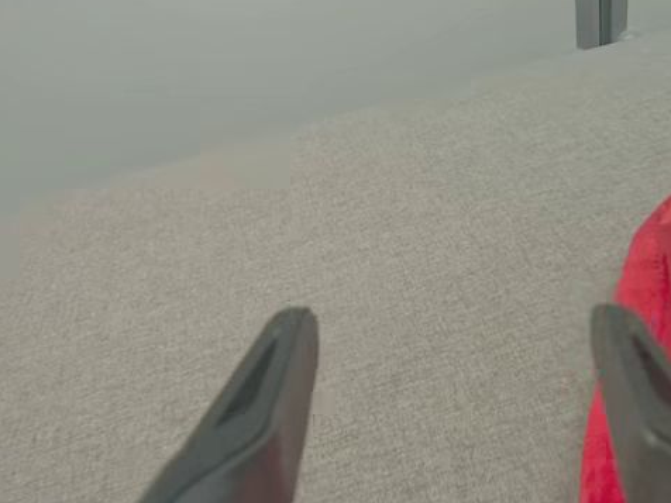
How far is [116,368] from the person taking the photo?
0.961 ft

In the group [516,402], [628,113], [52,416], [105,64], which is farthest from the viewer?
[105,64]

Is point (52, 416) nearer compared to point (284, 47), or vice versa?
point (52, 416)

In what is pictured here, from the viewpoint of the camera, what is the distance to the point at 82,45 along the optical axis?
67.3 cm

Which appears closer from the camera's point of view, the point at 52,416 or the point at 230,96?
the point at 52,416

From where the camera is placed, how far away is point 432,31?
2.281ft

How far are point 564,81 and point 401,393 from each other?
0.830ft

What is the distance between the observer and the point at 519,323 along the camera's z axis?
24.5 centimetres

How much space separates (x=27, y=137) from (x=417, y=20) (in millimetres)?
389

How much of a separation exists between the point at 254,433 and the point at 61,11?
2.161ft

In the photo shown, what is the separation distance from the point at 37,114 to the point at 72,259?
38.6 centimetres

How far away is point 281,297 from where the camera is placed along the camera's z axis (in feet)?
0.968

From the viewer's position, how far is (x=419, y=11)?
68.2 cm

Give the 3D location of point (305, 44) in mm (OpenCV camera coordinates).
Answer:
(-28, -201, 692)

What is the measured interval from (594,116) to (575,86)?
4.9cm

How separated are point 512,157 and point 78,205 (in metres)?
0.256

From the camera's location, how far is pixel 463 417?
0.729 ft

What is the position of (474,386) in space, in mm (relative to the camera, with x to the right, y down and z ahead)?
(46, 46, 230)

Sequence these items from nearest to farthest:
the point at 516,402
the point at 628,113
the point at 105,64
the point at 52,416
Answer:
the point at 516,402, the point at 52,416, the point at 628,113, the point at 105,64

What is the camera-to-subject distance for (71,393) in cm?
28.9

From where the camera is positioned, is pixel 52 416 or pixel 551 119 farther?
pixel 551 119

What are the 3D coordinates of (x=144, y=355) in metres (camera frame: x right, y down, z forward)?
(-0.073, 0.041, 0.294)

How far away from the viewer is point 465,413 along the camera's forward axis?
0.223 metres
